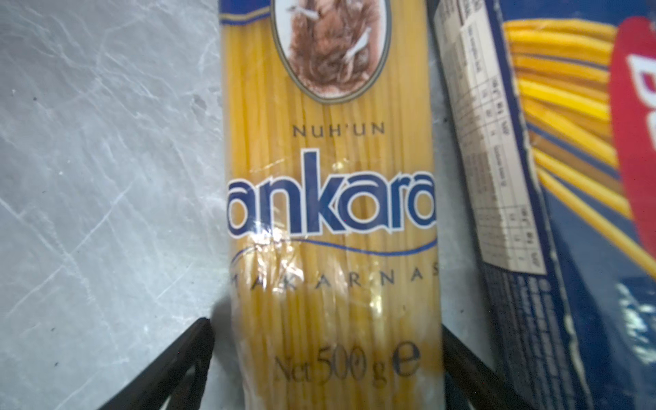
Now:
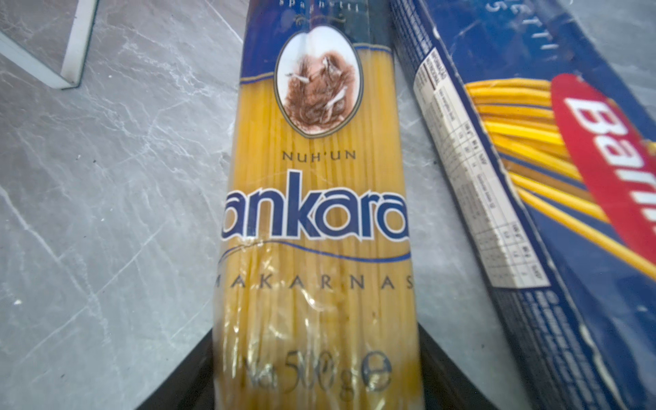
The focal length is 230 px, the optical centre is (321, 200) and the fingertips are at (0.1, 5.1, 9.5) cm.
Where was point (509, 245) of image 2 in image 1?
[512, 228]
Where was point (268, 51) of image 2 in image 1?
out of view
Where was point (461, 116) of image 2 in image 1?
[489, 67]
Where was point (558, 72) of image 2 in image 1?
[630, 13]
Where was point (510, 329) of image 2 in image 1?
[492, 300]
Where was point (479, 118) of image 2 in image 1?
[512, 73]
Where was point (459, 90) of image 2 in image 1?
[494, 30]
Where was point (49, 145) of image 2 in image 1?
out of view
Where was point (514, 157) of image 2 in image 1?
[544, 130]
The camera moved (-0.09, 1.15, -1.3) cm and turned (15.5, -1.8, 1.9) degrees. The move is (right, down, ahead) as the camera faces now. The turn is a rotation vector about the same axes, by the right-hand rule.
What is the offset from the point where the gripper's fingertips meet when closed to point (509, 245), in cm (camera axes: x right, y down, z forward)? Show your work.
Same point in image 1: (512, 228)
Lens distortion: small
Without the rotation = (512, 228) rotated by (-15.5, 1.8, -1.9) degrees = (541, 289)
Shift in y = 289 - 245 = 44 px
Pixels from centre = 289 - 200 = 89 px
Depth = (focal length * move down - pixels from centre * move ahead) / shift = (230 * 1.15 - 89 * (-1.3)) / 44 = (264.5 - (-115.7)) / 44 = 380.2 / 44 = 8.6 cm
Right of the camera = (x - centre x) * depth / focal length = (509 - 321) * 8.6 / 230 = 7.0 cm
Down from the camera = (y - centre y) * depth / focal length = (245 - 200) * 8.6 / 230 = 1.7 cm
Offset = (right, down, depth) - fingertips = (7.0, 1.7, 8.6) - (0.1, 5.1, 9.5) = (6.9, -3.4, -0.9) cm
Would closing now pinch that exact spot? no
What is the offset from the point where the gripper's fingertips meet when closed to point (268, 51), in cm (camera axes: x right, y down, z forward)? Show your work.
Same point in image 1: out of view, so can't triangulate
Depth ~ 10.1 cm
Right of the camera ~ -2.3 cm
Down from the camera ~ -6.1 cm
Offset = (right, down, depth) - fingertips = (-2.3, -6.1, 10.1) - (0.1, 5.1, 9.5) = (-2.4, -11.2, 0.6) cm
Would closing now pinch that exact spot? no
